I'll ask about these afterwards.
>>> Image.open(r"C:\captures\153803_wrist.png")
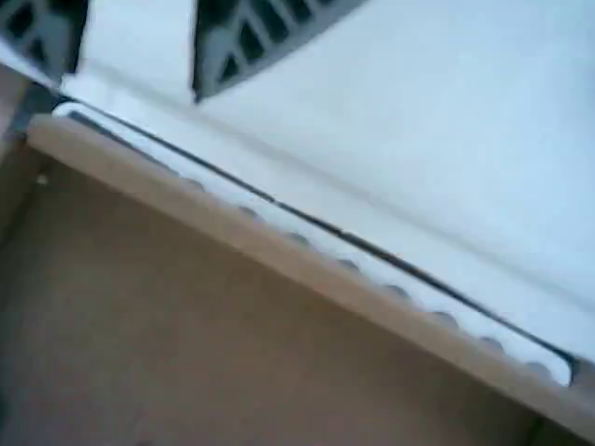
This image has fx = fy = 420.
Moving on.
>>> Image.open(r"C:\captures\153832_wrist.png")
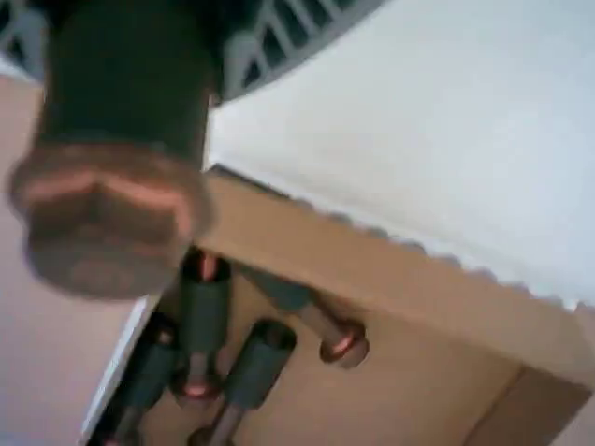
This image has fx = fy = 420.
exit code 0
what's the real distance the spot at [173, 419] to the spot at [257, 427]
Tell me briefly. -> approx 2.1 inches
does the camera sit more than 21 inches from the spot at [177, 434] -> No.
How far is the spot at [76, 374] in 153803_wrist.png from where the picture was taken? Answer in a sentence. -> It's roughly 9.5 inches from the lens.
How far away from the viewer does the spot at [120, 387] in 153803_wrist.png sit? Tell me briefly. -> 9.5 inches from the camera.
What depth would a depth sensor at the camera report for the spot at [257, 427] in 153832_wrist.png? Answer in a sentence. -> I'd say 11.0 inches.
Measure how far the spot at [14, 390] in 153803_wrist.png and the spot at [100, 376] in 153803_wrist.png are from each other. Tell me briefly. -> Best guess: 1.9 inches.
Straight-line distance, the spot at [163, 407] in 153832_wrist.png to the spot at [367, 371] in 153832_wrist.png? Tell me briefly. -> About 5.3 inches, straight-line.
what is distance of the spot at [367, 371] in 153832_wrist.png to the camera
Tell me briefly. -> Estimated at 10.9 inches.
